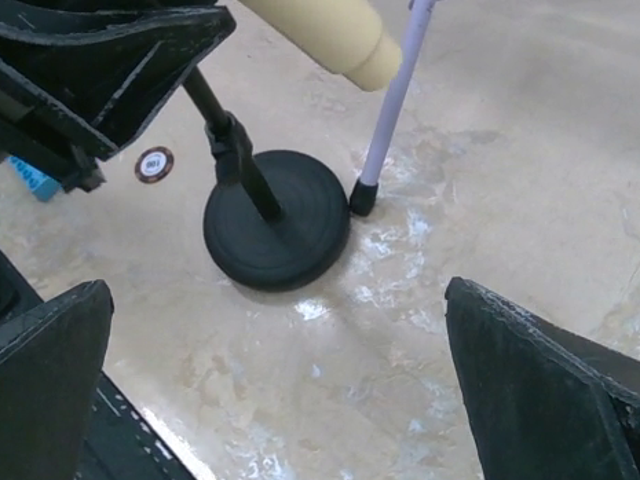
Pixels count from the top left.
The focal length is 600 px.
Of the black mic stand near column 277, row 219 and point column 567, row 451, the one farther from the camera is the black mic stand near column 277, row 219.
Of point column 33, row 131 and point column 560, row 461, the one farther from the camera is point column 33, row 131.
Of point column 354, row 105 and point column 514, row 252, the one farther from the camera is point column 354, row 105.
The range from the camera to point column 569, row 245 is 416 millimeters.
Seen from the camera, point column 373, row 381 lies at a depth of 408 millimeters.
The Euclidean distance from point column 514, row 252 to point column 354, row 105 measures 191 millimeters.
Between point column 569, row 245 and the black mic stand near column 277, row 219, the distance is 205 millimeters.
